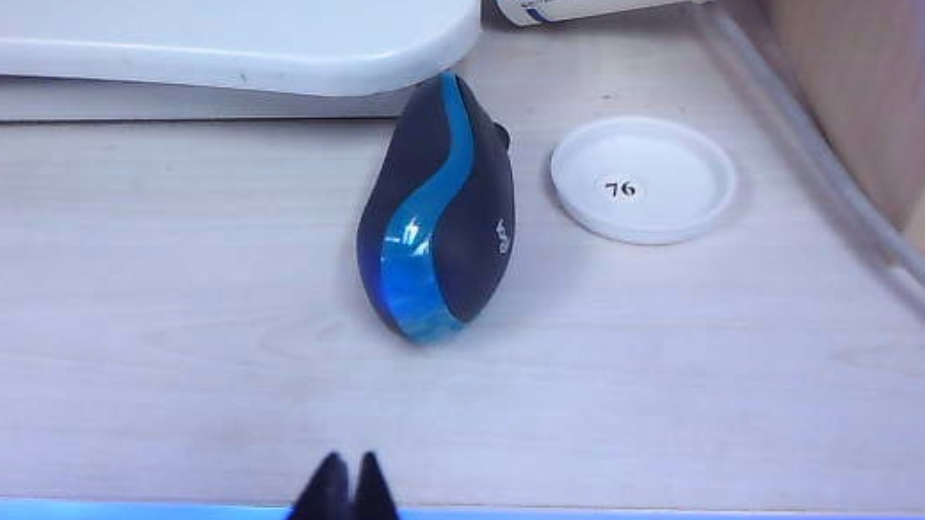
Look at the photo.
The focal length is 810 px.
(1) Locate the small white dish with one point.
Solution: (643, 180)
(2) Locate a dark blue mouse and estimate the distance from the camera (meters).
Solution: (440, 209), 0.245 m
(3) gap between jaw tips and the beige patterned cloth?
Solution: The camera can't see the beige patterned cloth from here.
